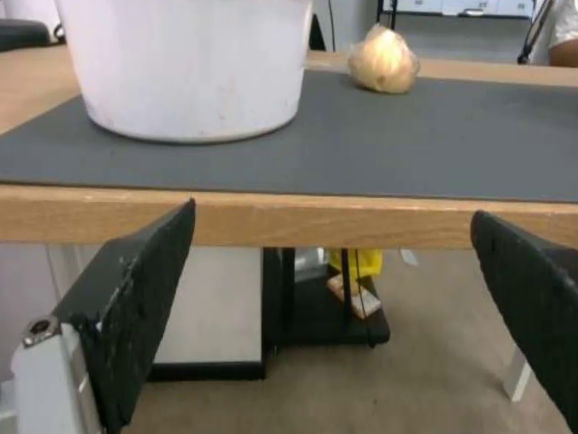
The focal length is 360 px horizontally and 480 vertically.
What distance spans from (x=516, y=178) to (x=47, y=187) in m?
0.347

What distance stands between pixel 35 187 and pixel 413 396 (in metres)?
1.111

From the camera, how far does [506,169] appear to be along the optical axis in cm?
29.5

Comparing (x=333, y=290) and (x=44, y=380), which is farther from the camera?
(x=333, y=290)

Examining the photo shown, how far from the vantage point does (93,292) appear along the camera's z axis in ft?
0.288

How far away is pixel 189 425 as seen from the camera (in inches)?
40.09

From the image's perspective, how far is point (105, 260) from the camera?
9.8cm

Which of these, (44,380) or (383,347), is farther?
(383,347)

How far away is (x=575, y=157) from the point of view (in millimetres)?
324

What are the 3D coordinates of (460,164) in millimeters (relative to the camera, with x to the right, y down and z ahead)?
(145, -33, 297)

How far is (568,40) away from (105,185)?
87.64 inches

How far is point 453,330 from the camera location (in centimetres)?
132.6

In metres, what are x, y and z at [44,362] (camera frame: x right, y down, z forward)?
(-0.049, 0.022, 0.073)

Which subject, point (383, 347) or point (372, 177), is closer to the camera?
point (372, 177)

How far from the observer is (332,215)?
243 millimetres

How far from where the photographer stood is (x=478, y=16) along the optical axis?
9.192 feet

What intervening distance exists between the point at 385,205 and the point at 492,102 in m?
0.339

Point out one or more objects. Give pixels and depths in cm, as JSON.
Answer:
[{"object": "bowl", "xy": [179, 45], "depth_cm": 25.7}]
